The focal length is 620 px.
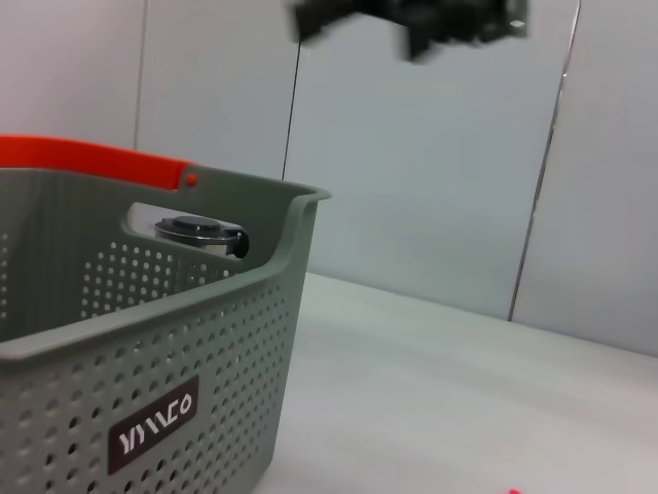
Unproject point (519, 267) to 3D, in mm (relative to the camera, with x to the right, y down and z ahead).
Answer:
(272, 22, 869)

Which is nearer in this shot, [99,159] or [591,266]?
[99,159]

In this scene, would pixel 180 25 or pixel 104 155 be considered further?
pixel 180 25

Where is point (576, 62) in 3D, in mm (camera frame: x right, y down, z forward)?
(325, -242, 811)

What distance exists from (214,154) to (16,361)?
2.780ft

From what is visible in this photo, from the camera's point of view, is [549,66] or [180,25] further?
[180,25]

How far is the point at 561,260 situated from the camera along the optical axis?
2.780ft

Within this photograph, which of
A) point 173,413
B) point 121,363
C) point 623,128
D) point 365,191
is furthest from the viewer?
point 365,191

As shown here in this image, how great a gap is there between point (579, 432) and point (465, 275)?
369 millimetres

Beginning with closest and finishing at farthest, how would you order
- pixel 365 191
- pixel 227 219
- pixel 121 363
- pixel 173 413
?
pixel 121 363 < pixel 173 413 < pixel 227 219 < pixel 365 191

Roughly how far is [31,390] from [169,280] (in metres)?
0.273

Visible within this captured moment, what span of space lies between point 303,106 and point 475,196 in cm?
29.5

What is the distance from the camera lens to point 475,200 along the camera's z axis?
0.881m

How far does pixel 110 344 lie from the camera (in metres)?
0.229

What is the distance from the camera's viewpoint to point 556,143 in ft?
2.727

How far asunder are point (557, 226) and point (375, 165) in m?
0.269

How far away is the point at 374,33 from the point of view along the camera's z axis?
0.908 m

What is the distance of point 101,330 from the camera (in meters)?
0.212

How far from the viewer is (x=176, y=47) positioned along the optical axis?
1007 mm

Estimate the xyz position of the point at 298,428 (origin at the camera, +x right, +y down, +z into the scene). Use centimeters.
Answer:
(-1.8, 13.8, 48.8)

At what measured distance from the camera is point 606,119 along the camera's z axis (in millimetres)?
806

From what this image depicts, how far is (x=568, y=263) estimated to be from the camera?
84.5cm

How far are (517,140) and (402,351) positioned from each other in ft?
1.153
